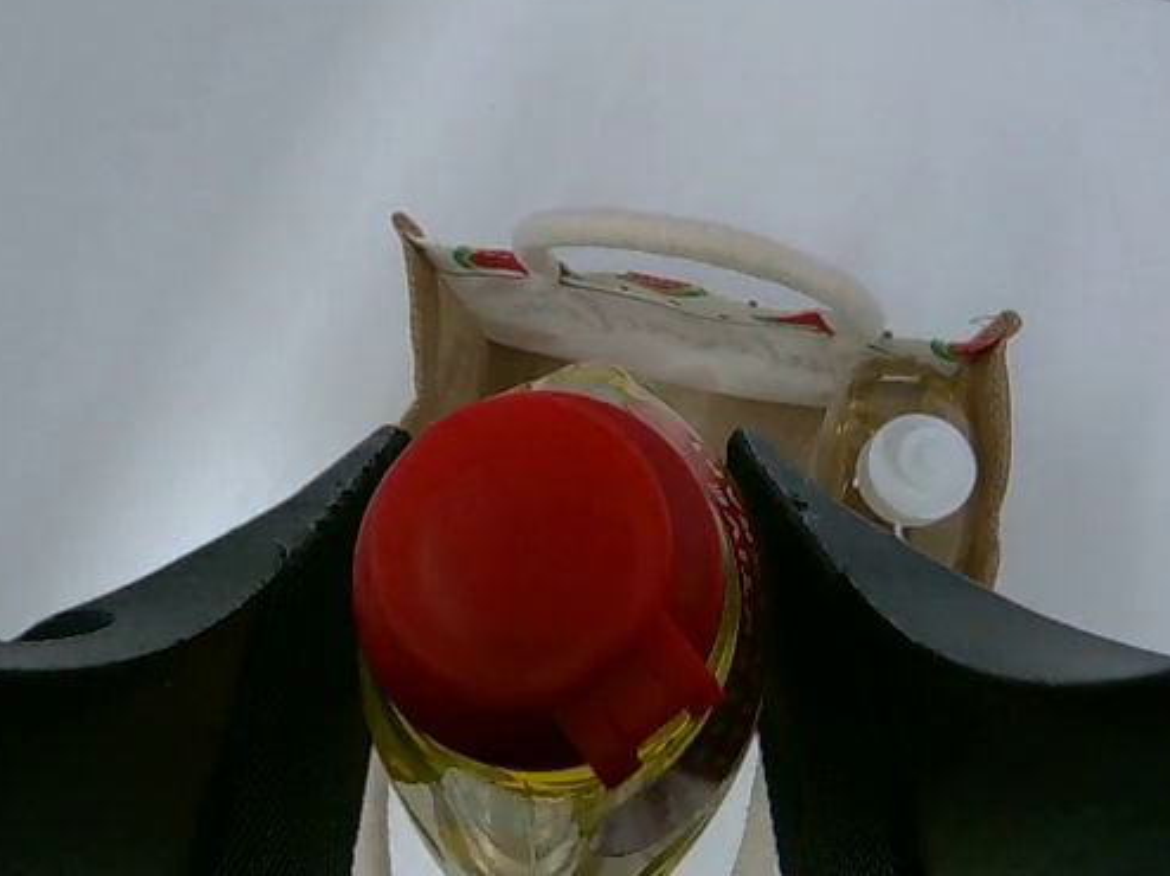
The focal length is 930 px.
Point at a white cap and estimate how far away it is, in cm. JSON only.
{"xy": [917, 467], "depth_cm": 26.2}
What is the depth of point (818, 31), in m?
0.521
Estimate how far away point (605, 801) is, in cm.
8.7
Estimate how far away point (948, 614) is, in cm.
7.9
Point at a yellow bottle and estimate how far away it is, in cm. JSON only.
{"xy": [555, 567], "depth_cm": 8.4}
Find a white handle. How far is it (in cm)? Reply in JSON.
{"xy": [735, 249], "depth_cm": 21.8}
